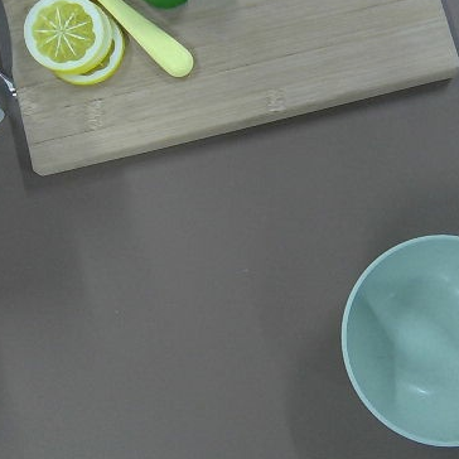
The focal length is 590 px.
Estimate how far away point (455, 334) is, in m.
0.43
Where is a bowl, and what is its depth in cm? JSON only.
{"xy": [445, 329], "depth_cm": 43.5}
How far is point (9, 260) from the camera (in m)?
0.43
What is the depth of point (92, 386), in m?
0.42
